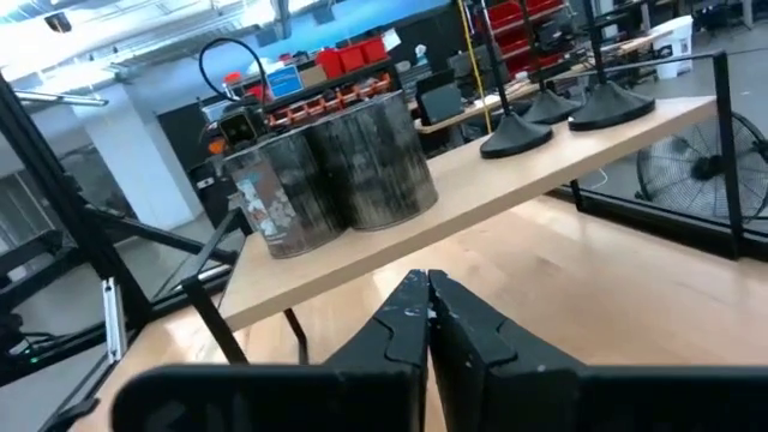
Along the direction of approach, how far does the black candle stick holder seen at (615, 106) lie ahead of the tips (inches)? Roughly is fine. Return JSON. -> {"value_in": 10}
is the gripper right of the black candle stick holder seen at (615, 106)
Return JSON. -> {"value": false}
